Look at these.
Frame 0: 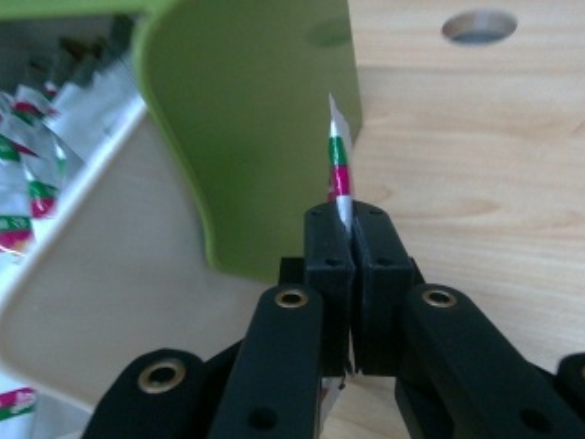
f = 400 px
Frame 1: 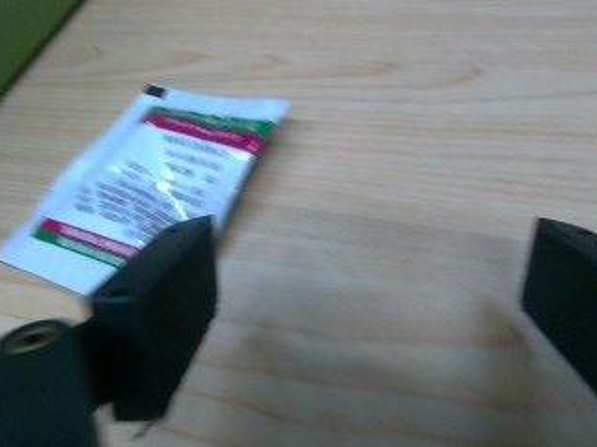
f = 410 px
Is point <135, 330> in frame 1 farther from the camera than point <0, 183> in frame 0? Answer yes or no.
No.

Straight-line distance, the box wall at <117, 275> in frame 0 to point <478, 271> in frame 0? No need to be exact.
About 14 cm.

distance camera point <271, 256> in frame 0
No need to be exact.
About 15 cm.

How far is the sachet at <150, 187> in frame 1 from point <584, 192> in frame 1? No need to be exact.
About 14 cm.

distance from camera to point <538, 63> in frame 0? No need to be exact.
About 24 cm.

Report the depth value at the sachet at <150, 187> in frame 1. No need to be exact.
About 14 cm.

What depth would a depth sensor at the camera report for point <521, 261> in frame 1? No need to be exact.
About 11 cm.

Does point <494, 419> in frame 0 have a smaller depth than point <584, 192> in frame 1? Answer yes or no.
Yes.

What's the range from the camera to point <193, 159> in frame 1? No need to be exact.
About 14 cm.

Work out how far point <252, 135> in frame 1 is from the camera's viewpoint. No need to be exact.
About 14 cm.

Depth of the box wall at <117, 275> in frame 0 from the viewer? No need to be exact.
About 9 cm.

